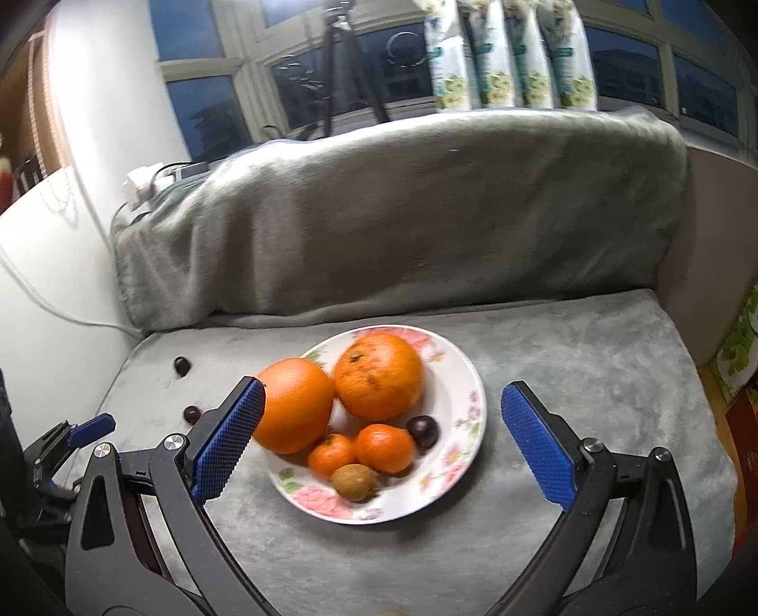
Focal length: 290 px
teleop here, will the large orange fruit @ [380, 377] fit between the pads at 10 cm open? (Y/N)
Y
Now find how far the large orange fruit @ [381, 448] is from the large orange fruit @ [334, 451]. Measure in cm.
3.6
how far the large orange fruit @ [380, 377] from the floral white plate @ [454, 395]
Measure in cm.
6.2
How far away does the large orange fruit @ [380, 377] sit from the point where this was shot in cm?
19.8
